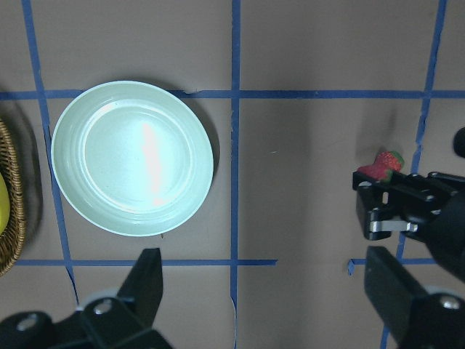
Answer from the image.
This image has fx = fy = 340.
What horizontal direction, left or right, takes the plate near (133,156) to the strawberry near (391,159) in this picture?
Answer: right
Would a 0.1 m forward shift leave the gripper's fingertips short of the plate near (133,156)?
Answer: yes
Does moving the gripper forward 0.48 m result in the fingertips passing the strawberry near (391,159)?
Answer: yes
